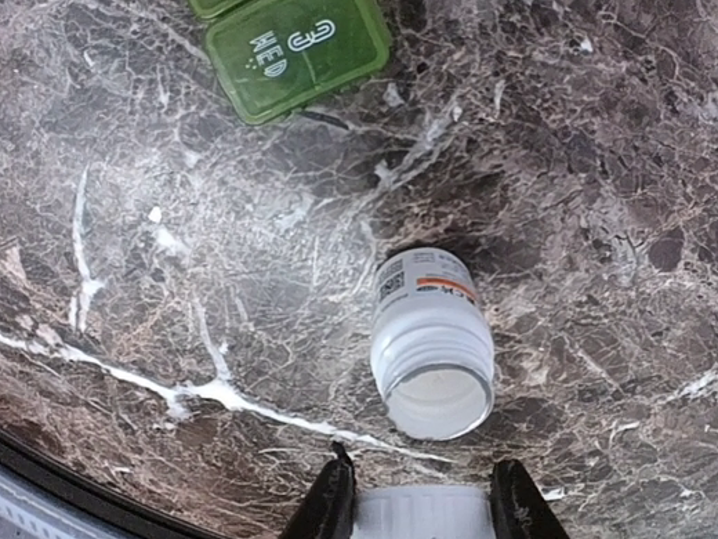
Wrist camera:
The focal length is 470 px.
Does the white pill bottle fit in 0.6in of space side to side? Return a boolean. false
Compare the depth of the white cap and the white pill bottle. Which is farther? white pill bottle
